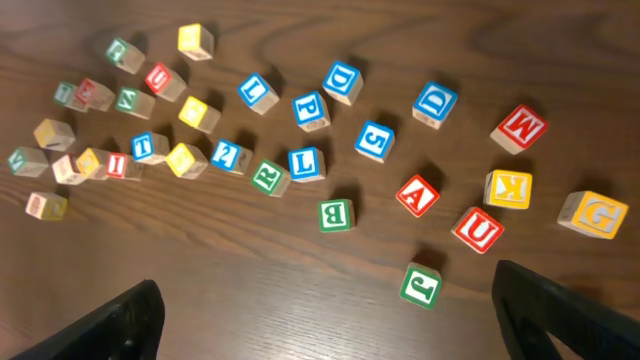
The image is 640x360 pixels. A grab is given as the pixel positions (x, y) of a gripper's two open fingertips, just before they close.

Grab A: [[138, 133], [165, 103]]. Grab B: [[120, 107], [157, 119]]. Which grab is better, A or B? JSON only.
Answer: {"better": "B", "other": "slips"}

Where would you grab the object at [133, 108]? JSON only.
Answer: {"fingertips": [[139, 127], [144, 84]]}

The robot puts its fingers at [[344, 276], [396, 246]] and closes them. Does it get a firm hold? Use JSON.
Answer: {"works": false, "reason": "misses"}

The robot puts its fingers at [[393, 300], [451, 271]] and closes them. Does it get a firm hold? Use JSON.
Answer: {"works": true}

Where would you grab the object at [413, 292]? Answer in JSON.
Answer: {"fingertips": [[394, 270], [447, 292]]}

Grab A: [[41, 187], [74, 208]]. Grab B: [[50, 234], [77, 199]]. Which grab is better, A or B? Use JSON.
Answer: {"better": "A", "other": "slips"}

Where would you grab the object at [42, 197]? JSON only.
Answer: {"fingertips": [[48, 223], [58, 186]]}

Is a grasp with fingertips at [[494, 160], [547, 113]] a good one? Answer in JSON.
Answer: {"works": true}

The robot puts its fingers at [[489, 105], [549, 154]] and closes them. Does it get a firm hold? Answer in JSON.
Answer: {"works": true}

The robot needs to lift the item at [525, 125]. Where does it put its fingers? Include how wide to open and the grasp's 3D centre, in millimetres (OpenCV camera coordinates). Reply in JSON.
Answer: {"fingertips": [[516, 164], [524, 102]], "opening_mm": 59, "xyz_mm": [190, -42, 301]}

